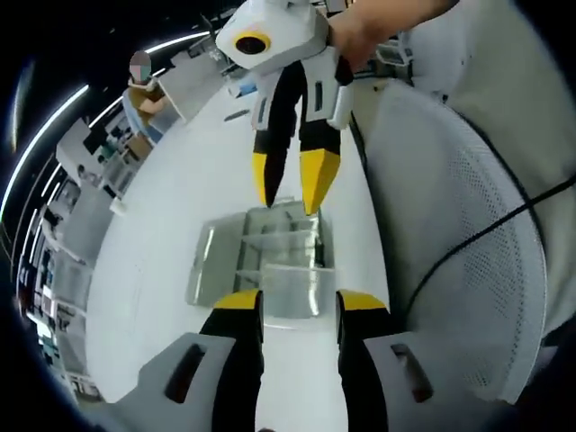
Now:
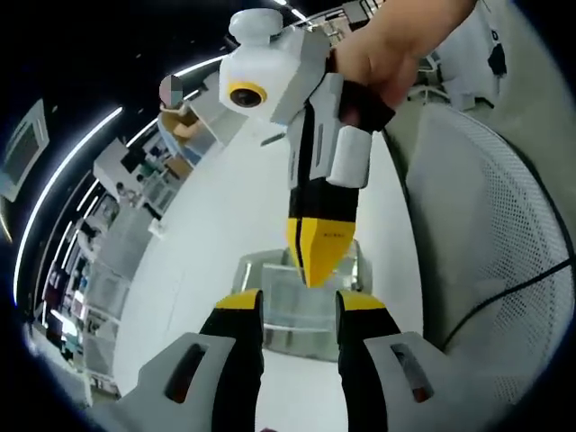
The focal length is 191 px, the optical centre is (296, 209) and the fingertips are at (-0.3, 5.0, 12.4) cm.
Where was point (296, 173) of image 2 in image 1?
[267, 118]
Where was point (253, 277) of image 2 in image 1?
[216, 243]
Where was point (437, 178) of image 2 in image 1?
[396, 154]
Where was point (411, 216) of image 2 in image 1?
[371, 191]
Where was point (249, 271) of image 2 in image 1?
[212, 237]
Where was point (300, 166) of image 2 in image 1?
[271, 113]
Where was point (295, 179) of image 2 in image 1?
[265, 123]
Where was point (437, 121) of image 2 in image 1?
[398, 101]
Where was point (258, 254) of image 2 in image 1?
[221, 218]
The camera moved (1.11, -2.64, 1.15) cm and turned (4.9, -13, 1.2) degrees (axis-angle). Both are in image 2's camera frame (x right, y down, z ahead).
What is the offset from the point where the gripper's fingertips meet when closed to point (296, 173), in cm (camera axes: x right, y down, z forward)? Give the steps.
Same point in image 1: (267, 118)
Lens distortion: too large to triangulate
Depth by eye: about 14.7 cm
Right of the camera = (x - centre x) * depth / focal length = (296 - 296) * 14.7 / 191 = 0.0 cm
Down from the camera = (y - centre y) * depth / focal length = (173 - 209) * 14.7 / 191 = -2.8 cm
From the fingertips = (right, down, depth) - fingertips = (0.0, -2.8, 14.7) - (-0.3, 5.0, 12.4) = (0.3, -7.8, 2.3) cm
Between the fingers? no
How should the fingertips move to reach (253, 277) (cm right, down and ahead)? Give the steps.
Same point in image 1: (216, 243)
Lens distortion: too large to triangulate
Depth by eye: about 32.8 cm
Right of the camera: about -7.9 cm
Down from the camera: about 12.6 cm
From the fingertips = (right, down, depth) - fingertips = (-7.9, 12.6, 32.8) - (-0.3, 5.0, 12.4) = (-7.6, 7.6, 20.4) cm
Between the fingers? no
